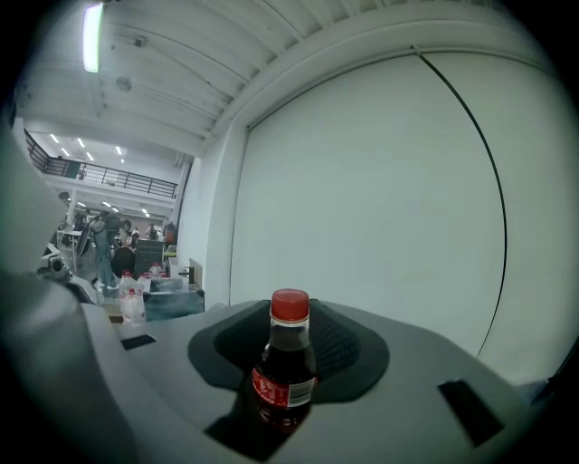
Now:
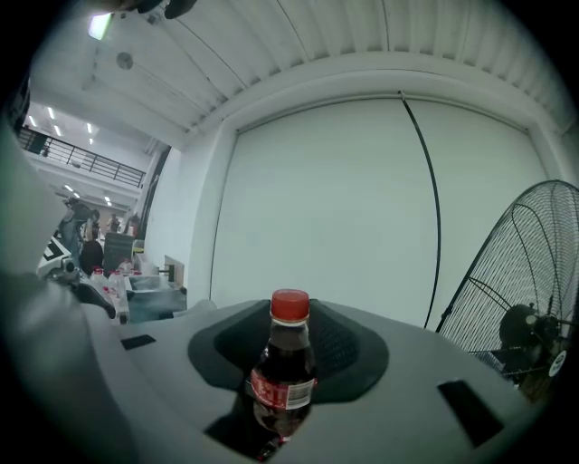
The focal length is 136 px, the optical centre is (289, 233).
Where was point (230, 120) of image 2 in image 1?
[238, 118]
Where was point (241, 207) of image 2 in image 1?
[254, 203]
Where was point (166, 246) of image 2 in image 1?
[191, 250]
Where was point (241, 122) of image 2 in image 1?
[248, 118]
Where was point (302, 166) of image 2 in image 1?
[314, 146]
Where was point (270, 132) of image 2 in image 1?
[279, 120]
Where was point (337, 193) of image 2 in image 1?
[360, 169]
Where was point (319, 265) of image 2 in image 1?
[342, 268]
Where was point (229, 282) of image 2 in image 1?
[245, 285]
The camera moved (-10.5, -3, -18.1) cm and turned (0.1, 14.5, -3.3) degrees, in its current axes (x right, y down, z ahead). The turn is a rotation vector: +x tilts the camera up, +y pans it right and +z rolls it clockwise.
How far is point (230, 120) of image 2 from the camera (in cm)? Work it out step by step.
Same point in image 1: (238, 118)
Lens distortion: too large to triangulate
Estimated depth ≈ 119.3 cm
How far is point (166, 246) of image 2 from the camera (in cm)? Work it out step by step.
Same point in image 1: (191, 250)
Lens distortion: too large to triangulate
Estimated depth ≈ 135.4 cm
